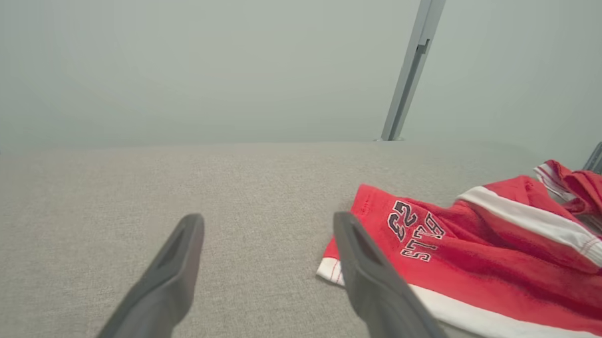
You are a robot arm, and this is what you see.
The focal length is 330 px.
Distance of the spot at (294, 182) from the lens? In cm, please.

~40.0 centimeters.

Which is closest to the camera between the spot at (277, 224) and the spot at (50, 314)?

The spot at (50, 314).

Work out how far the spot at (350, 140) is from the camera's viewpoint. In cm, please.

~94.5 centimeters.

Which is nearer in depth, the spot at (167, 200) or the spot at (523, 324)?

The spot at (523, 324).

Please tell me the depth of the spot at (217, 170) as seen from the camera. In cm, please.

~40.7 centimeters.

